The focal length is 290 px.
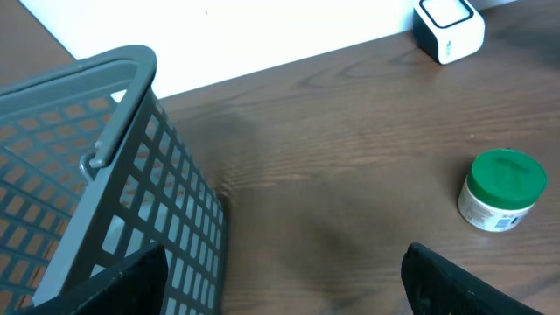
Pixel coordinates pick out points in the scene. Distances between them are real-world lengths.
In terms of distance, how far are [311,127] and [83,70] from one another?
363mm

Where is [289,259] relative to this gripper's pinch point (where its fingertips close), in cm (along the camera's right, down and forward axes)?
(1.1, 11.0, 30.5)

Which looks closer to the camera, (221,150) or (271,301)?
(271,301)

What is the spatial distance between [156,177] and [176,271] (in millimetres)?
95

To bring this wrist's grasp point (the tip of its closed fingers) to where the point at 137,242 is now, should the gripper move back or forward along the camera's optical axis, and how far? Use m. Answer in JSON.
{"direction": "forward", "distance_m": 0.134}

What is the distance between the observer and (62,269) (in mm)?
147

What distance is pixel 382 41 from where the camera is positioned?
2.125 feet

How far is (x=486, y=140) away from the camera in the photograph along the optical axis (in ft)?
1.39

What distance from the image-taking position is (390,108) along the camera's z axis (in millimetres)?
516

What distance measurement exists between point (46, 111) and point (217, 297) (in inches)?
12.38

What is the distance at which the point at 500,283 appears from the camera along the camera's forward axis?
31.4 cm

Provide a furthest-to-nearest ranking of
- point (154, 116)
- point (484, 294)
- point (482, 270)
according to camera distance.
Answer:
point (482, 270) → point (154, 116) → point (484, 294)

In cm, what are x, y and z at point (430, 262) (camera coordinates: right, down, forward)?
(4.1, 2.9, 7.8)

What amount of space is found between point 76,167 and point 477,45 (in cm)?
71.3

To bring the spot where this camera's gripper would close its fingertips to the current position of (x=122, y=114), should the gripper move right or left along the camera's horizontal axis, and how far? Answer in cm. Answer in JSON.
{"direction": "left", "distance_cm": 11.9}

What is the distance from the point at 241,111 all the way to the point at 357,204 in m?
0.34

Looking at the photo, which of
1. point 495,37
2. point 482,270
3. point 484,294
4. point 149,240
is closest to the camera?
point 484,294

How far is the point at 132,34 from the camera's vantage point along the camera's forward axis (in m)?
0.65

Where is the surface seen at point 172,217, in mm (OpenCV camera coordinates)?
(-109, 60, 283)

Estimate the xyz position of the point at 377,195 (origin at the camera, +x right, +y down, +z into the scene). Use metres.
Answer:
(0.141, 0.056, 0.420)

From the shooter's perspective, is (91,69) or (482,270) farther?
(482,270)

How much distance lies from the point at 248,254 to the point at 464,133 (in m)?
0.38

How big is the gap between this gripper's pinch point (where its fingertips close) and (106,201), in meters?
0.14

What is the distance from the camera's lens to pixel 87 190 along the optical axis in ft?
0.59

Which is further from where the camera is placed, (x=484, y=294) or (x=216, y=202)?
(x=216, y=202)

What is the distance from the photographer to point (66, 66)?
12.35 inches

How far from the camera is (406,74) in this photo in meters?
0.56
